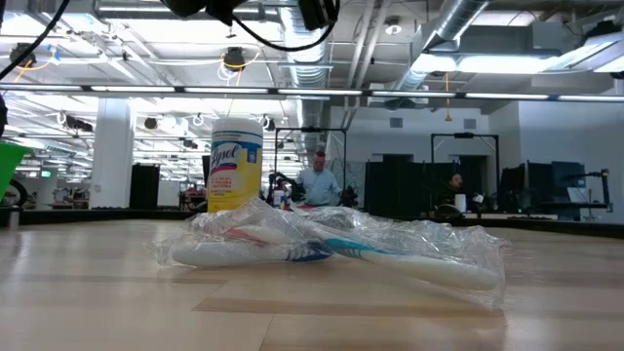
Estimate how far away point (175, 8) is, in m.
0.407
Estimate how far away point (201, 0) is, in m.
0.413
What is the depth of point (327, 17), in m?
0.351
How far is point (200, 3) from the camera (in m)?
0.414
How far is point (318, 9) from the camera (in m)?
0.337
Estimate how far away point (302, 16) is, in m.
0.352
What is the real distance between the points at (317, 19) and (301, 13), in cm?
2.2
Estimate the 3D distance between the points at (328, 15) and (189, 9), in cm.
18.7
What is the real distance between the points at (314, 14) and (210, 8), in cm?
13.8
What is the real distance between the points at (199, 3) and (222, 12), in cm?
4.2
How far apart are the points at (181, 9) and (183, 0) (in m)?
0.017
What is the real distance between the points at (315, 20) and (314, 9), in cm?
1.1
